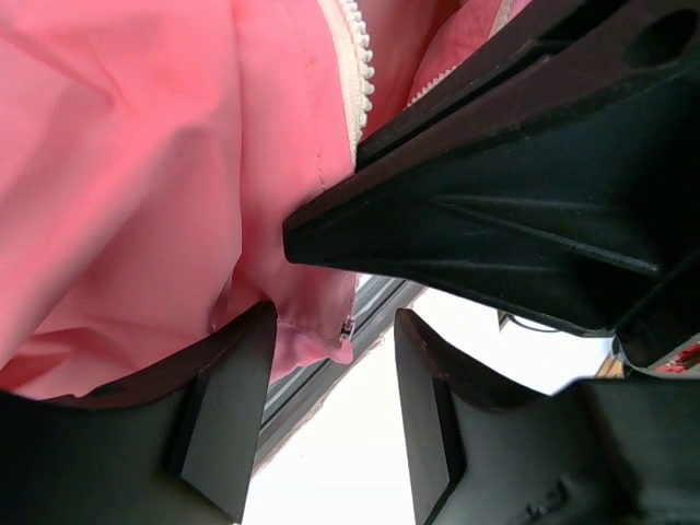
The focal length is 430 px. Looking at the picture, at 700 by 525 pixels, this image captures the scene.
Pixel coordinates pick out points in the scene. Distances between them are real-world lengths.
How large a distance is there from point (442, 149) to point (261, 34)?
54mm

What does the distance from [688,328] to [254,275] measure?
0.347 ft

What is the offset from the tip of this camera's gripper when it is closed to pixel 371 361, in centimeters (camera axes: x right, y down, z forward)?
(2.1, 5.2, 16.3)

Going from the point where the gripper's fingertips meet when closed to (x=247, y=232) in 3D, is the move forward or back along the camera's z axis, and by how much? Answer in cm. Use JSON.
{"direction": "back", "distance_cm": 3.5}

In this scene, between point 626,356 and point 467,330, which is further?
point 467,330

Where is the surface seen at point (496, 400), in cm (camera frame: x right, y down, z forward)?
(2.4, 2.2, 6.9)

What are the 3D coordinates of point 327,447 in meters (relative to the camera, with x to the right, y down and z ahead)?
(-0.016, 0.130, 0.307)

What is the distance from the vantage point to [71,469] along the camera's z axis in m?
0.05

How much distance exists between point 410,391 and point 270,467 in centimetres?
20.9

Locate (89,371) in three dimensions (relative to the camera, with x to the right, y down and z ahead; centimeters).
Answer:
(-8.4, 3.4, 13.6)

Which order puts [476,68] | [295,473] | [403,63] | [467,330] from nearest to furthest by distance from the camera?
[476,68] → [403,63] → [295,473] → [467,330]

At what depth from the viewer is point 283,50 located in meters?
0.10

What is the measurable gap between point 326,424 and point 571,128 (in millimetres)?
272

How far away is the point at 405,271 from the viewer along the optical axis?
0.10m

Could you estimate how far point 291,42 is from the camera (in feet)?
0.32

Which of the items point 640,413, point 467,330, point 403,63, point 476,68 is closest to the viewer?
point 640,413

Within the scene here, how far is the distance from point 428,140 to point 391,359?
10.38 inches

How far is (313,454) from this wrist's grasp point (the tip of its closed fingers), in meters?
0.19

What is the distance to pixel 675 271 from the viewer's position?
0.08m

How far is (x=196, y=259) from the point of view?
0.361 ft

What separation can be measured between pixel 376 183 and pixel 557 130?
1.32 inches

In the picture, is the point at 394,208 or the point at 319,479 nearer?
the point at 394,208

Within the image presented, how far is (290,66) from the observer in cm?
9.7

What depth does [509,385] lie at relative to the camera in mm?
80

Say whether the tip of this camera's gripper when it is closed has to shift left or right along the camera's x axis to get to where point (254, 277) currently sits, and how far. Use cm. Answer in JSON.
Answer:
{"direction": "left", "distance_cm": 2.3}

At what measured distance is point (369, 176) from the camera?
3.50 inches

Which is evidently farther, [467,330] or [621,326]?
[467,330]
